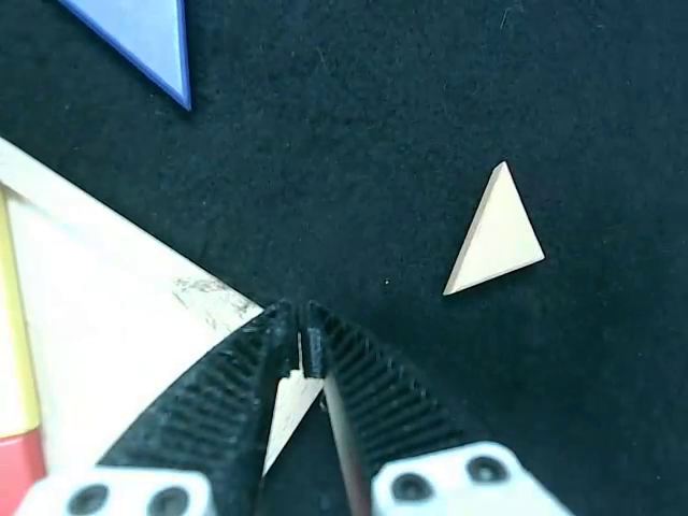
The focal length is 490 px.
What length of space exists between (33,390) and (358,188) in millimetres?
112

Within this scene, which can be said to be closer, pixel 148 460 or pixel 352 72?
pixel 148 460

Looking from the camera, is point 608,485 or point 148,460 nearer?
point 148,460

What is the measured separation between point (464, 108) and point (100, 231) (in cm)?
12.3

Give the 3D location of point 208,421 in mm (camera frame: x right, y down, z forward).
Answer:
(-23, 31, 88)

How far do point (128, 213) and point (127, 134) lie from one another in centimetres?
2.5

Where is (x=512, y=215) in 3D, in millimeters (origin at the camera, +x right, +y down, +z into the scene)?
(57, -11, 160)

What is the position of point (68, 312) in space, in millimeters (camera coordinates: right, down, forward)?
(-78, 18, 142)

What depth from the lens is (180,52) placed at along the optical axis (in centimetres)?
14.9

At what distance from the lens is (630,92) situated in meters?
0.177

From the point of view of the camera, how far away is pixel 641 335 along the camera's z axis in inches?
6.62

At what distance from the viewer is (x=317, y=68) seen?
0.531 feet

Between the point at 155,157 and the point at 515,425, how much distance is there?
142 millimetres

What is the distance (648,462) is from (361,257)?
11.9 cm

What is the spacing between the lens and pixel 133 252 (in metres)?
0.144

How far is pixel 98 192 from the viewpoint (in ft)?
0.487

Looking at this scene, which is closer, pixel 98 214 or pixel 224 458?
pixel 224 458

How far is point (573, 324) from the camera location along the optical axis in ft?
0.540

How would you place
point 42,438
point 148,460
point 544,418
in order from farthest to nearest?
point 544,418 → point 42,438 → point 148,460

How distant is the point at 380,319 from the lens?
0.155 m

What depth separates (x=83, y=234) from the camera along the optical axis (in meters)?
0.143

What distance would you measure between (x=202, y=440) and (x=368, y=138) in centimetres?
10.9

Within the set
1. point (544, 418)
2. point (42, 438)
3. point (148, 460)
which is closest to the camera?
point (148, 460)
